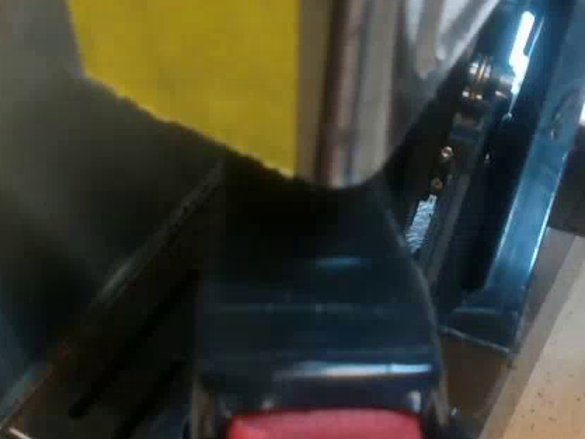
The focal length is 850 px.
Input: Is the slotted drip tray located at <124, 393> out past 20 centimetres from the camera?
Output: yep
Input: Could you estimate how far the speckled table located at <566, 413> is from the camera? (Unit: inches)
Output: approx. 12.7 inches
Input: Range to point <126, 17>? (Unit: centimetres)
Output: approx. 7.7 centimetres
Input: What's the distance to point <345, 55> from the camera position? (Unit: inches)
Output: approx. 2.8 inches
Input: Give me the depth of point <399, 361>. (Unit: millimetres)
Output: approx. 94 millimetres
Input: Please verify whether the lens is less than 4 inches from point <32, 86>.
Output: nope
